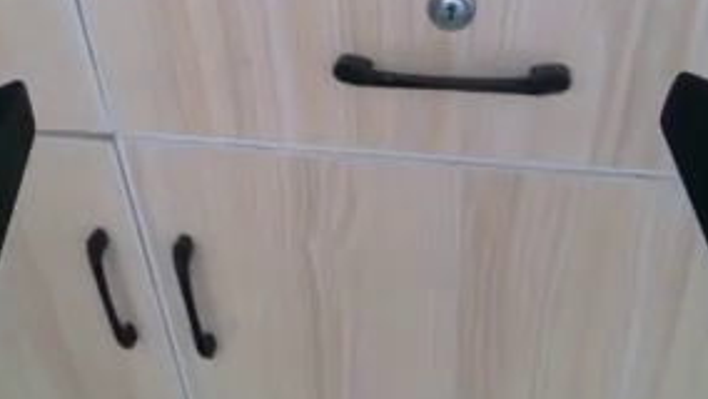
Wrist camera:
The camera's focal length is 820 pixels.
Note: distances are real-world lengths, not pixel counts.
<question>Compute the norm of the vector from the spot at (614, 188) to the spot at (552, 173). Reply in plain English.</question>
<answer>Roughly 0.036 meters in a straight line.</answer>
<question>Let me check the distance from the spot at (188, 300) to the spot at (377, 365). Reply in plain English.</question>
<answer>I get 0.154 meters.</answer>
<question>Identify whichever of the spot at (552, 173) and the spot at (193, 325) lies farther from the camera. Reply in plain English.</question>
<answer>The spot at (193, 325) lies farther out.</answer>
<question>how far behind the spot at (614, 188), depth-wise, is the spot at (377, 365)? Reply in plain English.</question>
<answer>I'd say 0.156 meters.</answer>
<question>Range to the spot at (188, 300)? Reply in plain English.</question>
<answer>It's roughly 0.621 meters from the lens.</answer>
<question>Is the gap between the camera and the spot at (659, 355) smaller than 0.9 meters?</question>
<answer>Yes.</answer>
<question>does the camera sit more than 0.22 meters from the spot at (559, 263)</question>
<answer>Yes.</answer>
